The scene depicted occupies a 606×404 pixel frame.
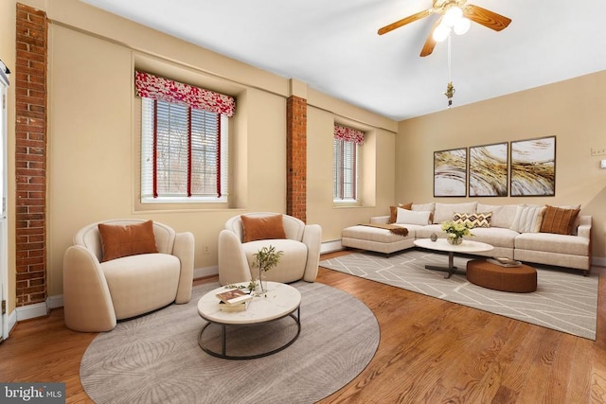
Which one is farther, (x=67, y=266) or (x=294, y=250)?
(x=294, y=250)

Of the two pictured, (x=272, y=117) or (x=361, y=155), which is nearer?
(x=272, y=117)

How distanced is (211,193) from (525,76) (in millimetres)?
5160

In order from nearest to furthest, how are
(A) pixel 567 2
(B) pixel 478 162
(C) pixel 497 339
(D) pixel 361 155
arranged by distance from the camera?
1. (C) pixel 497 339
2. (A) pixel 567 2
3. (B) pixel 478 162
4. (D) pixel 361 155

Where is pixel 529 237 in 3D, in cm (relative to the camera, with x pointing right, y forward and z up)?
(334, 397, -52)

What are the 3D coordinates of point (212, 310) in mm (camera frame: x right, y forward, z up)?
(-598, 1780, -720)

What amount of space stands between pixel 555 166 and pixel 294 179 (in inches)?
173

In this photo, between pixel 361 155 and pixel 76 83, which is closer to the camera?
pixel 76 83

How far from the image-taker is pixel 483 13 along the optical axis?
2.27 meters

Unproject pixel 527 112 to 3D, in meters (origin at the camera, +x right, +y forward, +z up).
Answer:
(4.00, 4.79, 1.60)

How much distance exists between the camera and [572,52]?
3490 mm

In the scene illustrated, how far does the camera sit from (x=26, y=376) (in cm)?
153

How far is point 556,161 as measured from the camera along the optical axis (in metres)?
4.54

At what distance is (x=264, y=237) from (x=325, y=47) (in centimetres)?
255

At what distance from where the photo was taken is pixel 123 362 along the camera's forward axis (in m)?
1.67

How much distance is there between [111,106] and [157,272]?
6.20 ft

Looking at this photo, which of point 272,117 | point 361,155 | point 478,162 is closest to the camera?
point 272,117

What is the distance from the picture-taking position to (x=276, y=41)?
3.28 m

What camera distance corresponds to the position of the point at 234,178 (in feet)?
14.0

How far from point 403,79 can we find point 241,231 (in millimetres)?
3458

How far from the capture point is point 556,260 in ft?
12.2

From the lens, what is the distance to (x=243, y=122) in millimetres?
4059

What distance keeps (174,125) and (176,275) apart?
2153mm
